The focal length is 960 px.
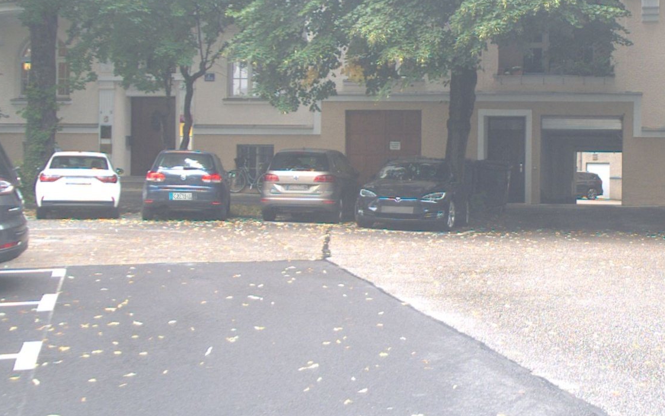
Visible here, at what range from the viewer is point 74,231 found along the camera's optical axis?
58.3 feet

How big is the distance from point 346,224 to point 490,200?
5.94 metres

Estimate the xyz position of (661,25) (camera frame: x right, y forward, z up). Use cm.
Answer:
(980, 2756, 517)

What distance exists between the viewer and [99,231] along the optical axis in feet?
58.8

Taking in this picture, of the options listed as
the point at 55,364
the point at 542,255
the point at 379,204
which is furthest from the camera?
the point at 379,204

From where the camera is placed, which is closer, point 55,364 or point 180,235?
point 55,364

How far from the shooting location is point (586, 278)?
11.1m

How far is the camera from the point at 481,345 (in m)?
7.41

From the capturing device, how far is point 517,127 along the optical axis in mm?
30708

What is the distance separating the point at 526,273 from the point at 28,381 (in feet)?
21.5

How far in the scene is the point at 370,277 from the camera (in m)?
11.3

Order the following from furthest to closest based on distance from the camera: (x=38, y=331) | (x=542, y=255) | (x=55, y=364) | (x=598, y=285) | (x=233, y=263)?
(x=542, y=255), (x=233, y=263), (x=598, y=285), (x=38, y=331), (x=55, y=364)

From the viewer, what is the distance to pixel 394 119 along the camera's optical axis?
98.5 ft

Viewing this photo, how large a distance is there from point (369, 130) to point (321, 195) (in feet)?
33.3

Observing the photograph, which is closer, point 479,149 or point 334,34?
point 334,34

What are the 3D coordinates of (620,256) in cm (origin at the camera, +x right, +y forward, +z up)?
(418, 1364, -69)

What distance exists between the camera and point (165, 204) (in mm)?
20521

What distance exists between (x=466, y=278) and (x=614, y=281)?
5.67 feet

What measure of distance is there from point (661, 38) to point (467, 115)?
8180 millimetres

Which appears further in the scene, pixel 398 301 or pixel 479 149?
pixel 479 149

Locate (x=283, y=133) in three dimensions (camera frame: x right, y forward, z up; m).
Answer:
(-1.56, 30.74, 2.26)

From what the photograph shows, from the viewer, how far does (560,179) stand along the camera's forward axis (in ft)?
122

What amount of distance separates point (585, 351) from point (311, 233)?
10424 mm
